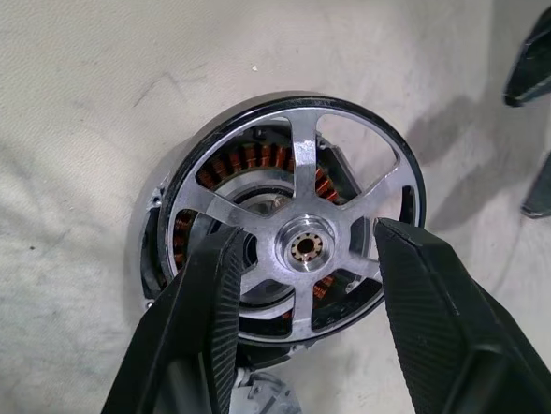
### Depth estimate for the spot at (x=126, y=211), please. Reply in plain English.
I'd estimate 0.131 meters.

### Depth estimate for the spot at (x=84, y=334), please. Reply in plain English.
I'd estimate 0.131 meters.

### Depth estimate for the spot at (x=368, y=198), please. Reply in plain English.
I'd estimate 0.122 meters.

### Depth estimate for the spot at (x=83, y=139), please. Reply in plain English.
I'd estimate 0.122 meters.

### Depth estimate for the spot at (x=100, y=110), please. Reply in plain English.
I'd estimate 0.122 meters.

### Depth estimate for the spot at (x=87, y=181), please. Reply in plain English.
I'd estimate 0.124 meters.

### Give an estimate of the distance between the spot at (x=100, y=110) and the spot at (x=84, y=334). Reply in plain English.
~0.079 meters

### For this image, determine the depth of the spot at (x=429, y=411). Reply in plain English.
Estimated at 0.068 meters.

